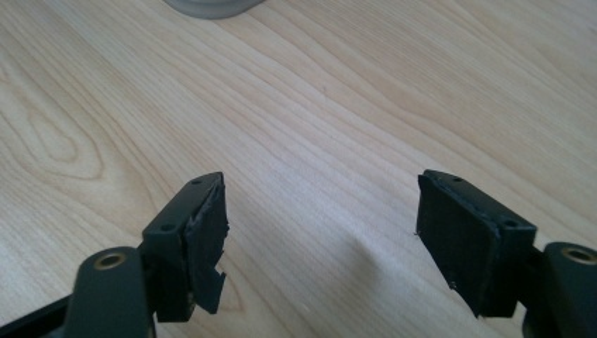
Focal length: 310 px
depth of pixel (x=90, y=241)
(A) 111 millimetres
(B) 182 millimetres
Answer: (A)
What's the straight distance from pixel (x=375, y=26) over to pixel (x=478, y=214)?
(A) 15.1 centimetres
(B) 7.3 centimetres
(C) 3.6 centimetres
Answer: (A)
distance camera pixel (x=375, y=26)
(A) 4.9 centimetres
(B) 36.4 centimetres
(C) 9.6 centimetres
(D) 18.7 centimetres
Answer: (D)
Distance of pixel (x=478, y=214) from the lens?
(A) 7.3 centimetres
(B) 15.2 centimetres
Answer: (A)
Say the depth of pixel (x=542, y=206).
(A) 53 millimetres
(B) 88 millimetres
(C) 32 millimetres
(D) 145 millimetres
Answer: (D)
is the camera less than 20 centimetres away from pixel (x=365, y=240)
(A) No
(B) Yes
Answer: (B)
